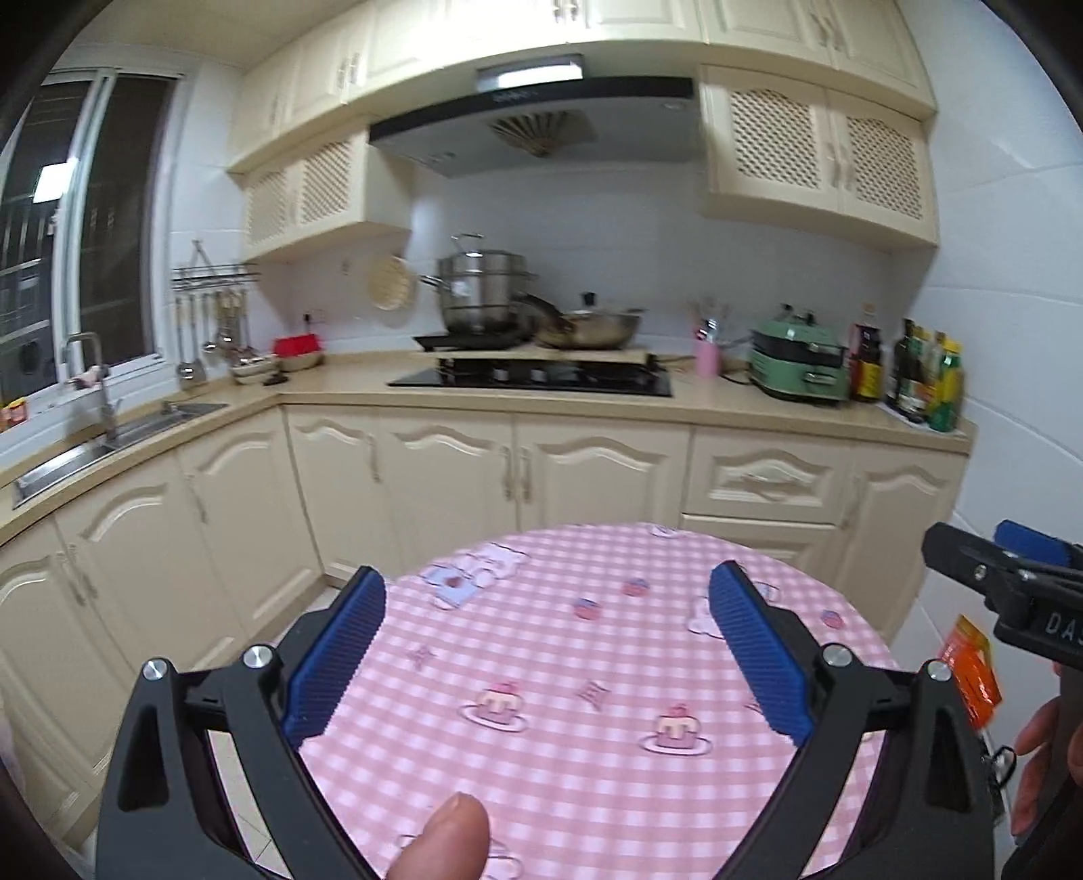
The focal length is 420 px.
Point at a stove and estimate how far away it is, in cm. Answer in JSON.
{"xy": [648, 380], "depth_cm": 109.8}
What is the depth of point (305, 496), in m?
1.27
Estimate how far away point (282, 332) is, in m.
1.67
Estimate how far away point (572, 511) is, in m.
1.00
